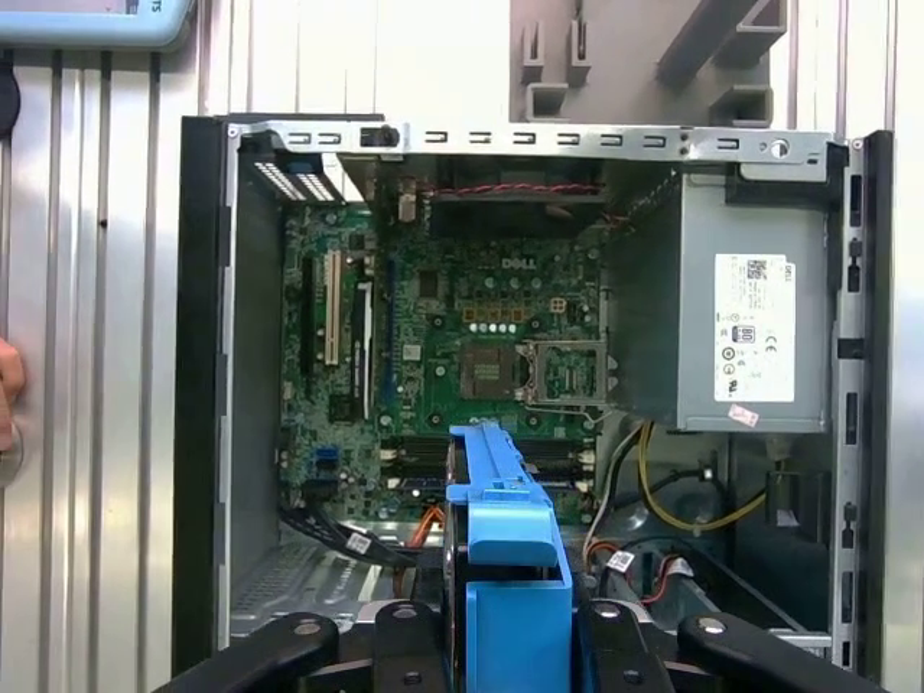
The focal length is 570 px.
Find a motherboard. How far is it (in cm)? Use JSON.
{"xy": [422, 332], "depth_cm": 44.5}
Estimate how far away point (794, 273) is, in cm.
30.1
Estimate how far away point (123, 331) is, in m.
0.466
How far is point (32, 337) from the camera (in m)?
0.466
